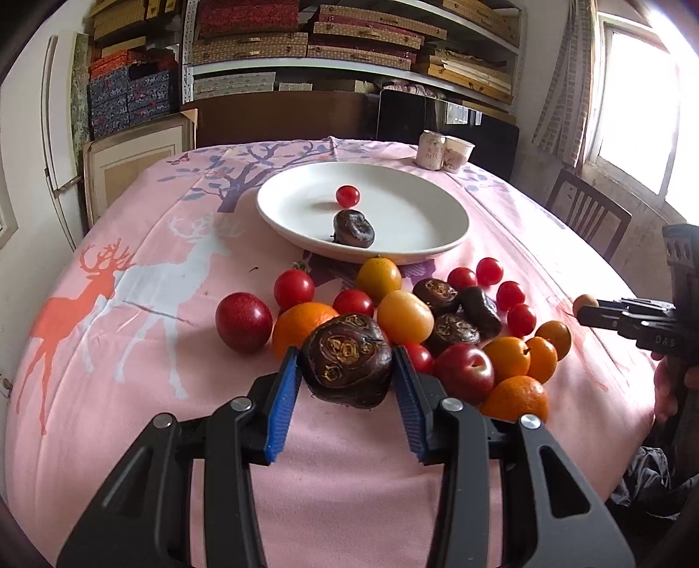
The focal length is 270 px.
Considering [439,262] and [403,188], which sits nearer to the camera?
[439,262]

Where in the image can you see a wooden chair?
(585, 218)

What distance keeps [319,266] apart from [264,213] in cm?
7.7

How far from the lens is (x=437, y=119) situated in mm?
1132

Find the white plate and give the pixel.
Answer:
(419,244)

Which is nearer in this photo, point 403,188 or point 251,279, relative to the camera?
point 251,279

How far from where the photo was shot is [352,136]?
119.2cm

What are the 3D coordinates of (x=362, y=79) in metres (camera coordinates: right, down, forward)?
(0.088, -1.103, 1.112)

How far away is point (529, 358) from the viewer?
14.8 cm

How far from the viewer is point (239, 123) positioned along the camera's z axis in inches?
39.72

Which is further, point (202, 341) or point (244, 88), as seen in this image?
point (244, 88)

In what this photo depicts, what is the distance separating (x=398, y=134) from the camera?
1155mm

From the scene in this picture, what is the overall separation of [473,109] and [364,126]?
26.48 inches

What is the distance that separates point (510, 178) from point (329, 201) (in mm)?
1699

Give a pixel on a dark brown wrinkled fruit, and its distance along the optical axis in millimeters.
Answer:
(347, 360), 102 millimeters

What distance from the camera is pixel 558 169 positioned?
3.585ft

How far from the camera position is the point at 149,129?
81.9 cm

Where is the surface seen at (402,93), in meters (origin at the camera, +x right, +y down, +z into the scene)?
(0.271, -0.930, 1.021)

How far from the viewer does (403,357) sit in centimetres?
10.1

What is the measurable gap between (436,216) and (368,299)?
0.21 meters
